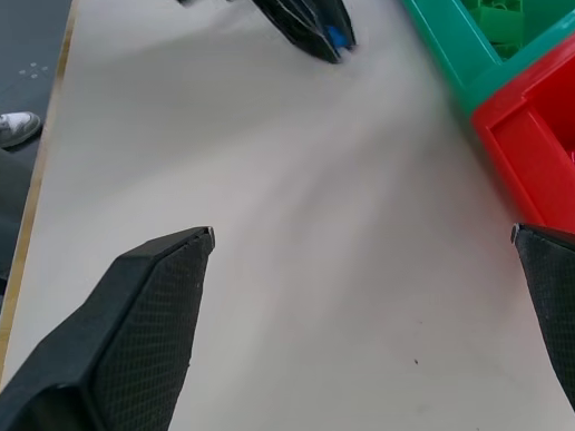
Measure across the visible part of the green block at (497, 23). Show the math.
Actual span: about 2.0 cm
Opposite edges: (496, 43), (498, 8)
Span in the image = sqrt((498 - 496)^2 + (43 - 8)^2) = 35 px
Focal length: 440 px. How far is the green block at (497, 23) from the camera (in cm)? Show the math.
Distance from the camera = focal length * actual span / span in the image = 440 * 2.0 / 35 = 25.1 cm
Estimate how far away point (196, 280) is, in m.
0.095
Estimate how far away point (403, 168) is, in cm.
23.6
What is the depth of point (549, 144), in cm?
19.2
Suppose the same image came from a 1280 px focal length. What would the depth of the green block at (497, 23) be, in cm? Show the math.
Distance from the camera = focal length * actual span / span in the image = 1280 * 2.0 / 35 = 73.1 cm
